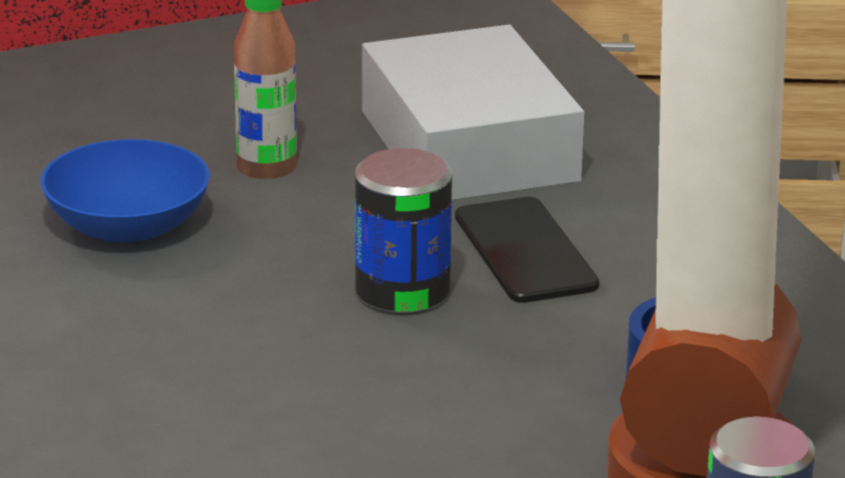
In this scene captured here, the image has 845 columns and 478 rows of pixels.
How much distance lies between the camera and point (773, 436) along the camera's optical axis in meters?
1.72

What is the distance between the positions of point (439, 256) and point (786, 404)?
0.29 m

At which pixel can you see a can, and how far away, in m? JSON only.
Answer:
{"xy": [403, 230], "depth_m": 2.044}

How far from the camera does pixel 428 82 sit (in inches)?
90.21

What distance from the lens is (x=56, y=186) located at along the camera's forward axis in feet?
7.22

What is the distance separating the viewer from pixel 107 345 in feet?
6.69

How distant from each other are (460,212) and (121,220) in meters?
0.28

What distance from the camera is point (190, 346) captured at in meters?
2.04

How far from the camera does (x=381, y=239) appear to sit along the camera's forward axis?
6.731ft

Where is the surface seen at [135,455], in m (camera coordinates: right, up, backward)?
(-0.202, -0.153, -1.909)

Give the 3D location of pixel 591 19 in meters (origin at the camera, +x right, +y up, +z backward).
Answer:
(0.200, 0.260, -3.204)

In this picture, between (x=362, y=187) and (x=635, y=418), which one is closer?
(x=635, y=418)

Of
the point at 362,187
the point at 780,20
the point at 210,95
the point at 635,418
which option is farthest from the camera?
the point at 210,95

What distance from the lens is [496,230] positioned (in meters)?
2.19

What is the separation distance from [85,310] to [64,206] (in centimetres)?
10.0

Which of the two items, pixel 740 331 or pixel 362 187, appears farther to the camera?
pixel 362 187

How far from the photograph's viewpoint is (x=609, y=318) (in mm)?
2082

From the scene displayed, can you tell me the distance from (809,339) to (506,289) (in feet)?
0.78

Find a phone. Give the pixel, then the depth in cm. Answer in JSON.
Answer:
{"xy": [526, 249], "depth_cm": 215.9}
